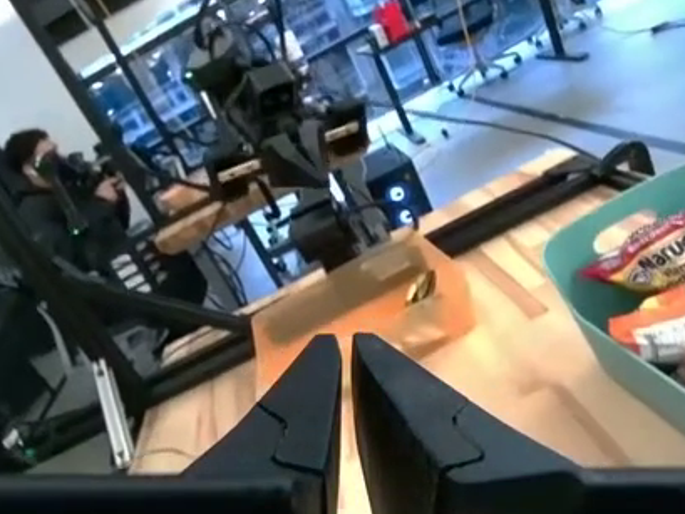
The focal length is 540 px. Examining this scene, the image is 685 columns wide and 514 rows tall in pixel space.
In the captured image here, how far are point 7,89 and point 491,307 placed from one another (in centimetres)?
344.1

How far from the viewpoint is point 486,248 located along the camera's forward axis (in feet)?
2.498

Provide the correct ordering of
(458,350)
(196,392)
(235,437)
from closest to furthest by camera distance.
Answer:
(235,437) < (458,350) < (196,392)

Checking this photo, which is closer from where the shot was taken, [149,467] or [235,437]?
[235,437]

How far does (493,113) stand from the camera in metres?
4.366

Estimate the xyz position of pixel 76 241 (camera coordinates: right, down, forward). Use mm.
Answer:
(-954, -54, 1887)

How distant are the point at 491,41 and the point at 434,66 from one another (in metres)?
0.535

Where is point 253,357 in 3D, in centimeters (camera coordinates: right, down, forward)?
(-13.0, 14.7, 78.6)

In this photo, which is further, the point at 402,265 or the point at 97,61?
the point at 97,61

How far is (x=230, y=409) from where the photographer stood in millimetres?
696

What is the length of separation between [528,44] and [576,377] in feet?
16.361

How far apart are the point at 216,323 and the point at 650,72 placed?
12.365ft

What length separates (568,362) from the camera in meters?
0.511

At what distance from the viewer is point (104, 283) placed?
28.37 inches

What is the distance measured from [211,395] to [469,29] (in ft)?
15.343

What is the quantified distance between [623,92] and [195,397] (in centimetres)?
358.8

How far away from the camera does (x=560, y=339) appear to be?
1.786 ft

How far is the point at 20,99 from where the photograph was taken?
312.6cm

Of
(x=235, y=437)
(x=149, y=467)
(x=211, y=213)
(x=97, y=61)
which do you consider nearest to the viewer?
(x=235, y=437)

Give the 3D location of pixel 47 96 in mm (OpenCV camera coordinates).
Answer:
(-1764, -964, 3151)

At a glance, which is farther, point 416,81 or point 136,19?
point 416,81

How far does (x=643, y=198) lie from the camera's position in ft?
1.603

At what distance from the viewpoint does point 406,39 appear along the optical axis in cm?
444.0
